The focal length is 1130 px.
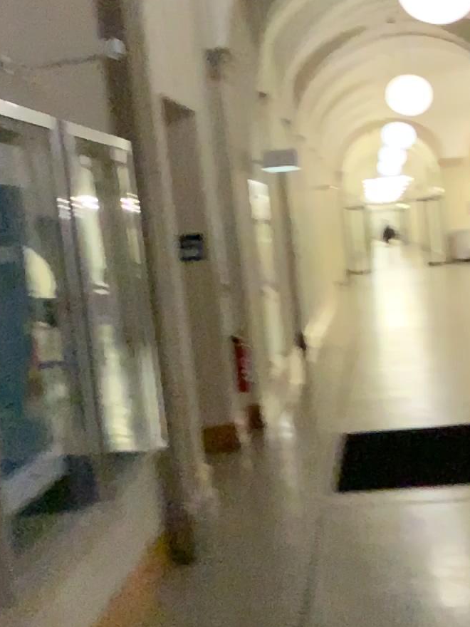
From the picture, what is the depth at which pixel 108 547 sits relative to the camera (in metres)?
4.86

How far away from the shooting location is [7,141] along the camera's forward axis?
3824 mm

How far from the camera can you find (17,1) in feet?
14.5

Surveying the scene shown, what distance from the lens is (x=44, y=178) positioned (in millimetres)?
4137

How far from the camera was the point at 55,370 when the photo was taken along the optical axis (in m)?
4.14

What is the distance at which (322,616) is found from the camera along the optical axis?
15.9 ft
